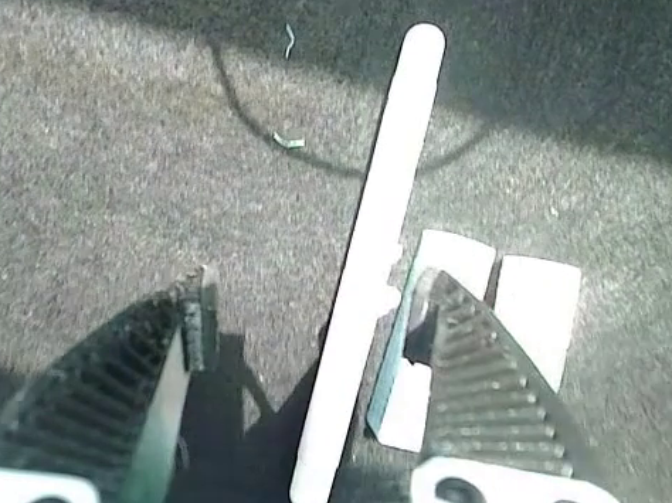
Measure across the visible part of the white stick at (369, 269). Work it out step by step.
Actual size: about 1.4 cm
Endpoints: (344, 263), (389, 274)
Size in pixels = sqrt((389 - 344)^2 + (274 - 263)^2) = 46 px
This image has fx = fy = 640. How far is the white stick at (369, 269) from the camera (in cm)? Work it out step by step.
Depth = focal length * actual size / size in pixels = 640 * 1.4 / 46 = 19.5 cm
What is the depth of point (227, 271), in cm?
18.8
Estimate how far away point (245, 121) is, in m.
0.186
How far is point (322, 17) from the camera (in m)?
0.185
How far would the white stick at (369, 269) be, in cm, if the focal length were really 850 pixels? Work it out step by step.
Depth = focal length * actual size / size in pixels = 850 * 1.4 / 46 = 25.9 cm
